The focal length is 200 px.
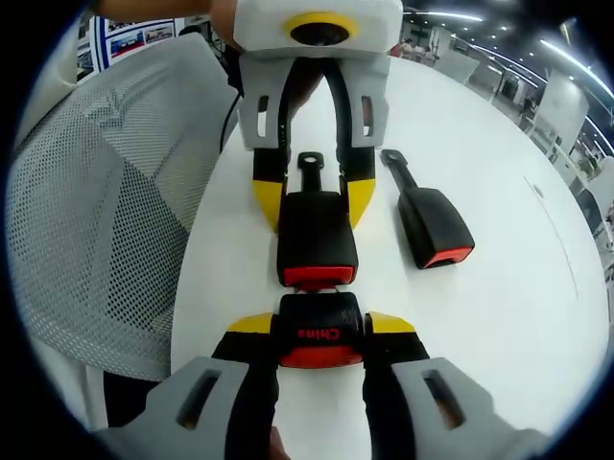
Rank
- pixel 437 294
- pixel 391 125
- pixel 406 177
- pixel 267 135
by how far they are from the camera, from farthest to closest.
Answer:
pixel 391 125
pixel 406 177
pixel 437 294
pixel 267 135

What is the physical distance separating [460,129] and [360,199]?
0.357 metres

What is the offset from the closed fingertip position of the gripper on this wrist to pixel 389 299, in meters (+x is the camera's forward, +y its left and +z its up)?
(0.010, -0.052, 0.010)

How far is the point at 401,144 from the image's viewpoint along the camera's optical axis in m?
0.242

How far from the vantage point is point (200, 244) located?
0.508ft

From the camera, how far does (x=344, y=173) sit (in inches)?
5.33

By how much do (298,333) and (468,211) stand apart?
0.731 ft

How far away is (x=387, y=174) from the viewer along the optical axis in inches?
8.26

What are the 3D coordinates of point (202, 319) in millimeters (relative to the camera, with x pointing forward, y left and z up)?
(120, 79, -65)

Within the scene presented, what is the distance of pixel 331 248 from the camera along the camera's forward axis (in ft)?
0.404

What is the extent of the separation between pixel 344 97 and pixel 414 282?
14.3cm

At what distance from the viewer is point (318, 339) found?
0.095 metres

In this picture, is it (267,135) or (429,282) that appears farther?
(429,282)

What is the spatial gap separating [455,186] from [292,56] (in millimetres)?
230

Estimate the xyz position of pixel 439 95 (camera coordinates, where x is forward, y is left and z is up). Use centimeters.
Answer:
(41.8, -37.7, 39.9)

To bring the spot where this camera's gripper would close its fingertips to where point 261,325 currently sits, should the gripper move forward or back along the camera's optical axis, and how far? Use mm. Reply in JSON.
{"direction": "back", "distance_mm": 35}

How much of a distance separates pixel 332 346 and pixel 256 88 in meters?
0.149

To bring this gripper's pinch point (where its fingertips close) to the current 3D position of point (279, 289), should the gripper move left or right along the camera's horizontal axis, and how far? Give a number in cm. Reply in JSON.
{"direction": "left", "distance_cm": 2.7}

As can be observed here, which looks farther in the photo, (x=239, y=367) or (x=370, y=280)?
(x=370, y=280)

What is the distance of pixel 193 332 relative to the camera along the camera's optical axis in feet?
0.373

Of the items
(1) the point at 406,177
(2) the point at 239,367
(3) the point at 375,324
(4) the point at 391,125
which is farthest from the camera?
(4) the point at 391,125

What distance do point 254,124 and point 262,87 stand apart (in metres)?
0.023

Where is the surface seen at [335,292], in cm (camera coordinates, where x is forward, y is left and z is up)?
(12.1, -1.4, -3.9)

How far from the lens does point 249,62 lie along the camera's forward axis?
0.267 ft

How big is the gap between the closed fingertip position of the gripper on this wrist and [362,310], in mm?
31

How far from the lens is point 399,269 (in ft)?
0.490

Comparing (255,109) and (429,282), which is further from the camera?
(429,282)
